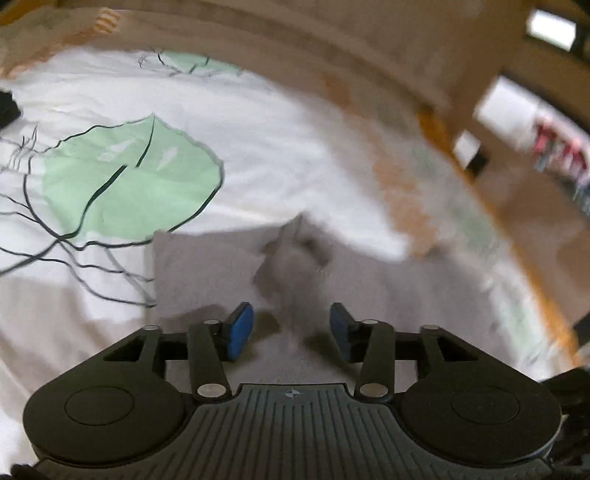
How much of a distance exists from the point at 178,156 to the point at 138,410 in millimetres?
315

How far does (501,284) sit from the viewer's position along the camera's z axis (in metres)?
0.447

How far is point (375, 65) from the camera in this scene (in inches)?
33.83

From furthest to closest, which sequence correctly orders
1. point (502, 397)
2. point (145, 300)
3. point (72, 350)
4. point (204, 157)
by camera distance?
point (204, 157) → point (145, 300) → point (72, 350) → point (502, 397)

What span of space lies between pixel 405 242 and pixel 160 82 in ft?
1.559

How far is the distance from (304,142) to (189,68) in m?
0.329

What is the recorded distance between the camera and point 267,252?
227mm

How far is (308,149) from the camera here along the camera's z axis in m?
0.435

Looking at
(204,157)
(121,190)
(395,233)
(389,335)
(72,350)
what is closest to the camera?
(389,335)

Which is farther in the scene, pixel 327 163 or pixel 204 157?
pixel 327 163

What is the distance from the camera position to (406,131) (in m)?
0.818

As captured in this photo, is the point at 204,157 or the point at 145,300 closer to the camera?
the point at 145,300

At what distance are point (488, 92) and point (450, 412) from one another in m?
1.292

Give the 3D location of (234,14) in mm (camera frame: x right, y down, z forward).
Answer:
(-200, -819, 691)

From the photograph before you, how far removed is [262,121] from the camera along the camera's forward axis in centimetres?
43.4

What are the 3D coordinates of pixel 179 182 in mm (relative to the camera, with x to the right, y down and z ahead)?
(-112, -65, 255)

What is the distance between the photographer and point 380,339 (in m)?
0.087

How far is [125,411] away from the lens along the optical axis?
0.152 feet

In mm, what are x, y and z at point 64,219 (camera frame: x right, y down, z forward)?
(-197, -24, 176)

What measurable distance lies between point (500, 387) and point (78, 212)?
0.284 metres

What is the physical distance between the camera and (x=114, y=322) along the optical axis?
0.493ft

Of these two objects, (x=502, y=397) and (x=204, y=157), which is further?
(x=204, y=157)

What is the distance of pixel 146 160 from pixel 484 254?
0.637 m
